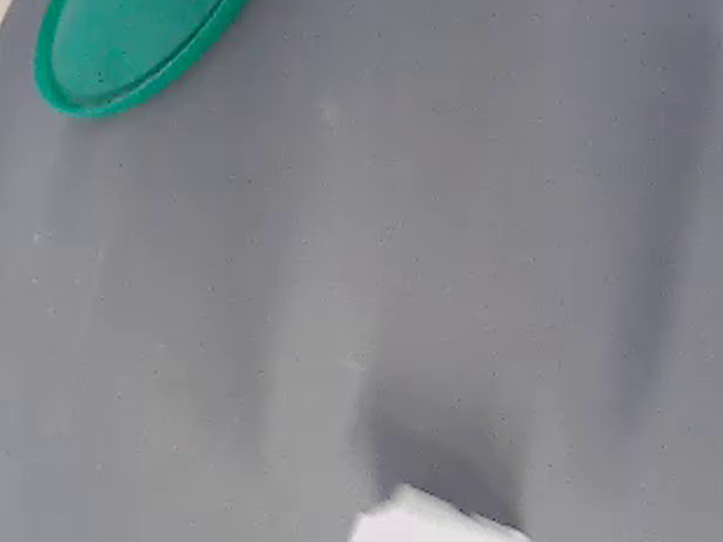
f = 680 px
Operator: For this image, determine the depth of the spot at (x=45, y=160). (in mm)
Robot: 150 millimetres.
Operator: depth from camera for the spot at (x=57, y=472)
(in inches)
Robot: 5.7 inches.
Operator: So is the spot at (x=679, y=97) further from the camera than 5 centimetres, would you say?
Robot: Yes.
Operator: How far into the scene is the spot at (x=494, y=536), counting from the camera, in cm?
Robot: 11.3 centimetres.
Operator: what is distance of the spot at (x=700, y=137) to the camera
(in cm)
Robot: 10.6 centimetres.
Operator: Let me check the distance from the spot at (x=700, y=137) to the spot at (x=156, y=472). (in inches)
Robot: 5.2 inches.
